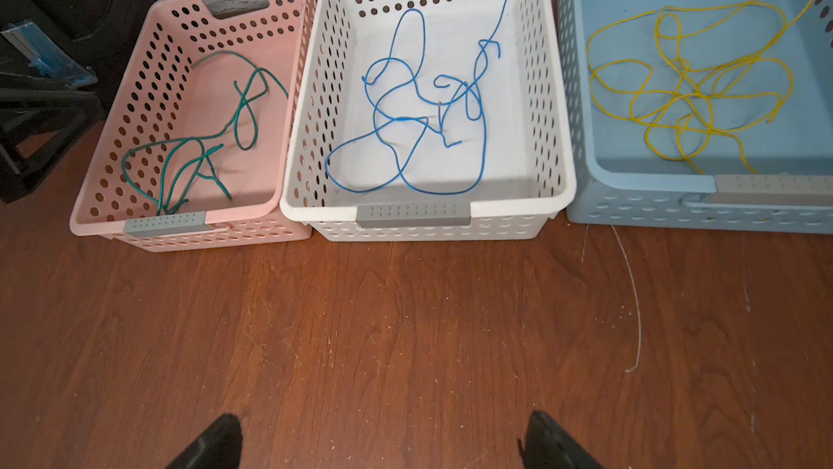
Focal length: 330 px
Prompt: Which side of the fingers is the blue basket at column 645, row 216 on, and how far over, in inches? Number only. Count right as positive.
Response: 7.4

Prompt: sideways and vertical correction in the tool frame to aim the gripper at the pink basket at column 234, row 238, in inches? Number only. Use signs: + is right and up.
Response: (-5.9, -2.1)

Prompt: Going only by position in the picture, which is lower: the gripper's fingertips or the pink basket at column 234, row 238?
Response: the gripper's fingertips

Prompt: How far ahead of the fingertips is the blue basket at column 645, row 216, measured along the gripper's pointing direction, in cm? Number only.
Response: 16.3

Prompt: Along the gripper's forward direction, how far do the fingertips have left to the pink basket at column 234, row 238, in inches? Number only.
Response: 9.1

